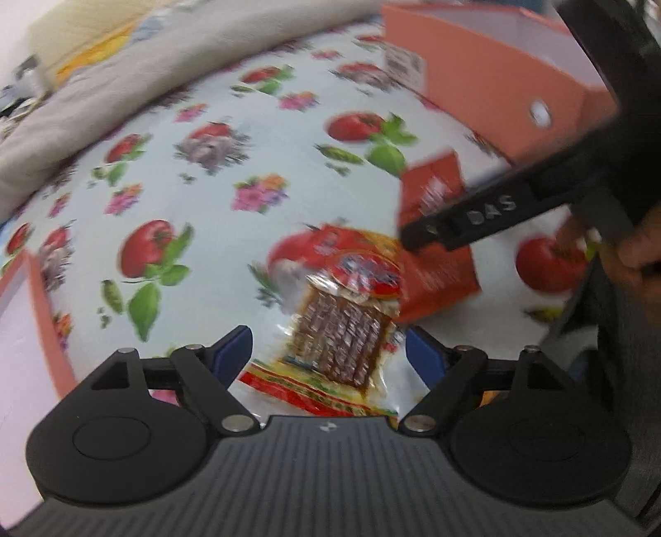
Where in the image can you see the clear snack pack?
(345, 331)

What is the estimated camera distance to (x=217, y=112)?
0.384 metres

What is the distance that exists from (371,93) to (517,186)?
1.065 feet

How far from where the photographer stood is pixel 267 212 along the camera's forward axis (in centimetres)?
26.1

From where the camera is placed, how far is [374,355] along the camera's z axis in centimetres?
18.3

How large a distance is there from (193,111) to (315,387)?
427mm

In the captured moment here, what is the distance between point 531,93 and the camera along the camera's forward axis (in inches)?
7.87

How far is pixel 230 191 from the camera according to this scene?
284mm

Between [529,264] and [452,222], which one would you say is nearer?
[452,222]

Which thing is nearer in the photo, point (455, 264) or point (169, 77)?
point (455, 264)

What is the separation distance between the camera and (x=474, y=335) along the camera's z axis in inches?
7.19

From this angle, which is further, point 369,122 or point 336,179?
point 369,122

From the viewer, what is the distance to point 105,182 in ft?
1.093

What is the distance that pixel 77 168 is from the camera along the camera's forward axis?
380 millimetres

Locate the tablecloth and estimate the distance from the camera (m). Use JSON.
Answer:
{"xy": [248, 136], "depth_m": 0.336}

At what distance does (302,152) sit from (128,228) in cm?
20.1

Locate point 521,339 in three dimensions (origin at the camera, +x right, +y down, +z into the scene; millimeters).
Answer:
(129, 54, 175)

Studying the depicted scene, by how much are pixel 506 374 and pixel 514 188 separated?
0.257 ft

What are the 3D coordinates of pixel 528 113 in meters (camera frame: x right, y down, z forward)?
(0.180, -0.132, 0.216)
